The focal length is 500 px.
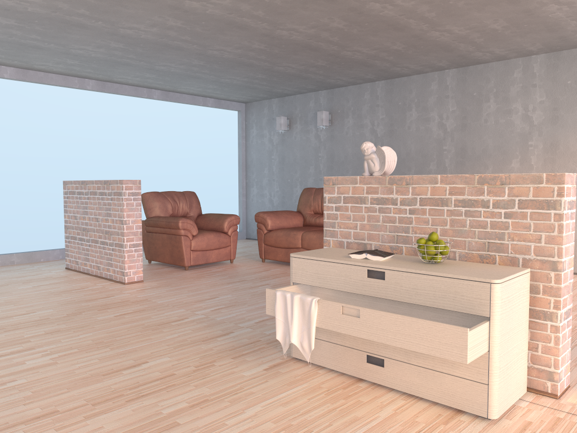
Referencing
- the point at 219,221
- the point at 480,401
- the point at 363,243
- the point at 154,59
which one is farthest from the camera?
the point at 219,221

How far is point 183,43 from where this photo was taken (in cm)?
518

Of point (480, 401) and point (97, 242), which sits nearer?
point (480, 401)

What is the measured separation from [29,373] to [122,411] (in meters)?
0.79

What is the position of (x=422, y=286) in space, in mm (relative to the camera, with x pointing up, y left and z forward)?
(-319, -613, 2289)

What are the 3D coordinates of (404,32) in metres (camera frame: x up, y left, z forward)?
(1.78, -1.13, 4.85)

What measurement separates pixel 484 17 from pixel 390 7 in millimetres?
919

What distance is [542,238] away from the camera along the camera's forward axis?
2.35 meters

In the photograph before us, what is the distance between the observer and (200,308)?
408 cm

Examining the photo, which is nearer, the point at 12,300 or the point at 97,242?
the point at 12,300

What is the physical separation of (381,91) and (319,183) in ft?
5.68

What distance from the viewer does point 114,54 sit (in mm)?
5618

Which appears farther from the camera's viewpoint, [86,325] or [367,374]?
[86,325]

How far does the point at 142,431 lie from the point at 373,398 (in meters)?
1.05

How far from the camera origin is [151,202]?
628cm

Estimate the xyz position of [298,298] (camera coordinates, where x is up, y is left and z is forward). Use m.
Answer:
(-0.41, -0.05, 2.52)

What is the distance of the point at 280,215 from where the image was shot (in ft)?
21.5

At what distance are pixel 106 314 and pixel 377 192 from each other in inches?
92.0

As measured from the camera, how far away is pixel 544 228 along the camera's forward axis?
2.35 metres

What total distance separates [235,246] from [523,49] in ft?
13.2

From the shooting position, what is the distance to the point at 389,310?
2.58 m

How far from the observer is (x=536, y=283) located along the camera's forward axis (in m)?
2.38

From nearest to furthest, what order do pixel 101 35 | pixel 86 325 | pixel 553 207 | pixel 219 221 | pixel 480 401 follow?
pixel 480 401 < pixel 553 207 < pixel 86 325 < pixel 101 35 < pixel 219 221
